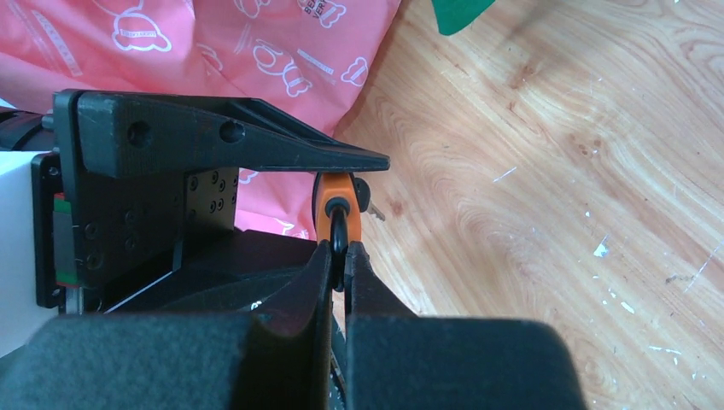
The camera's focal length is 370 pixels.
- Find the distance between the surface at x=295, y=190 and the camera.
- 32.6 cm
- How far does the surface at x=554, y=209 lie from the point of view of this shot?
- 29.3 cm
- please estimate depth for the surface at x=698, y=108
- 26.2 cm
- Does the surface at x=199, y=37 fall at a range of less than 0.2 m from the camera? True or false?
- false
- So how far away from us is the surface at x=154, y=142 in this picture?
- 11.0 cm
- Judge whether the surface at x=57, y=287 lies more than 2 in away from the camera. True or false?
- true
